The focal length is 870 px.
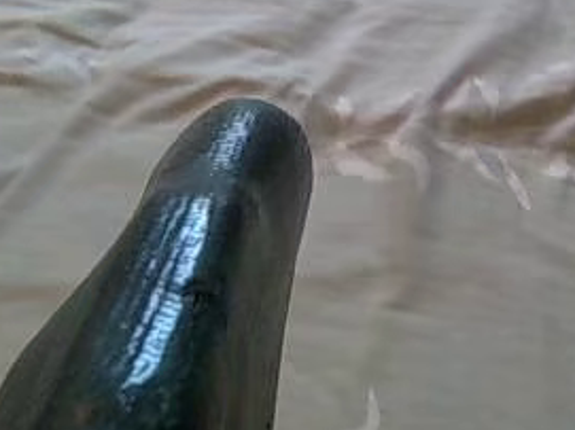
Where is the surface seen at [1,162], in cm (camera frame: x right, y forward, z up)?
(-15.4, 49.6, 3.1)

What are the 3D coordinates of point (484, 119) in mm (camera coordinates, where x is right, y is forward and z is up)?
(111, 471, 54)

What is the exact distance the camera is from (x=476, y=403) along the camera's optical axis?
362 mm

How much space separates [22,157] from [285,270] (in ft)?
1.410

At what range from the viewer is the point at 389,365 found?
0.380m

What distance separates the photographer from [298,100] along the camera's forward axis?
502 mm

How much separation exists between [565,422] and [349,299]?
112mm

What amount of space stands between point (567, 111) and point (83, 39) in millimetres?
309

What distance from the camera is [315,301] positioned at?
0.408 m

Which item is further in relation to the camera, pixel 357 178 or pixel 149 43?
pixel 149 43

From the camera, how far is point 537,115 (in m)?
0.469

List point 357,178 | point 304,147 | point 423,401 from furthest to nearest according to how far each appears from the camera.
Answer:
point 357,178 → point 423,401 → point 304,147

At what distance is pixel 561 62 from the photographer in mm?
495

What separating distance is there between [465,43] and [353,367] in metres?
0.235

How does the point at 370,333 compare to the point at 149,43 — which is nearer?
the point at 370,333

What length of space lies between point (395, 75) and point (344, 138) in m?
0.060

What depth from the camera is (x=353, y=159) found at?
465mm

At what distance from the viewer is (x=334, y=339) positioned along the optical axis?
39.4cm

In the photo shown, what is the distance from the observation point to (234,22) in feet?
1.837

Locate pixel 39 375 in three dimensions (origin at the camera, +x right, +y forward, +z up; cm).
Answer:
(-1.7, 6.6, -1.1)

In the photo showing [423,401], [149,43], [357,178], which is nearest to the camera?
[423,401]
